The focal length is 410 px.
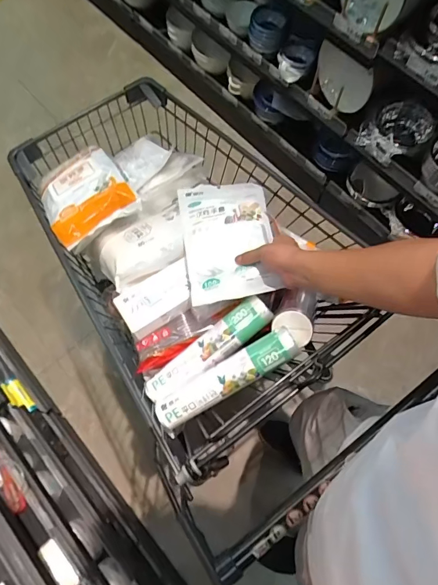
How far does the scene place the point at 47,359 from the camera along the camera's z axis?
1.478 metres

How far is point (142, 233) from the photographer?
2.522 feet

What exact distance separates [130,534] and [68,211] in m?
0.875

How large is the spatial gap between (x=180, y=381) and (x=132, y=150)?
1.888 ft

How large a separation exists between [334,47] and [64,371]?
1316mm

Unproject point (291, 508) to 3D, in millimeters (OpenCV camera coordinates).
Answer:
(83, 248, 471)

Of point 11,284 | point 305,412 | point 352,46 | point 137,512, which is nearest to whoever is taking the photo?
point 305,412

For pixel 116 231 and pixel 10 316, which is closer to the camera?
pixel 116 231

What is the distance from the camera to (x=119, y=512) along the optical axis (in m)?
1.163

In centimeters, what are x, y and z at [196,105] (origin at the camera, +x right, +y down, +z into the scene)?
(-11.3, -92.2, 202.4)

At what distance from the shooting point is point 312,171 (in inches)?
61.39

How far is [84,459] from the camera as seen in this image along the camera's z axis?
4.085ft

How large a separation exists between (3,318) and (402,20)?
1.574m

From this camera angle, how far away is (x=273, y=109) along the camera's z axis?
155.2 centimetres

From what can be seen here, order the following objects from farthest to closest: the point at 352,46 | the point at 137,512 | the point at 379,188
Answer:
the point at 379,188
the point at 137,512
the point at 352,46

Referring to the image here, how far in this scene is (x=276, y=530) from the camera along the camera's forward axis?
462 mm

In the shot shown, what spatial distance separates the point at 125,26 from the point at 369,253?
2.219m

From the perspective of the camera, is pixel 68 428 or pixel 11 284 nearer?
pixel 68 428

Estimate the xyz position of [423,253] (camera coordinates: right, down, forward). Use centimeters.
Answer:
(23.3, -4.5, 46.7)

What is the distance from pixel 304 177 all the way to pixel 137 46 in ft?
3.458

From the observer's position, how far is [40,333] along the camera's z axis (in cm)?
152.2

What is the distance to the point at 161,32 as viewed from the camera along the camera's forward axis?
5.901 feet

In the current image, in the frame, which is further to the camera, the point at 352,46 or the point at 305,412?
the point at 352,46
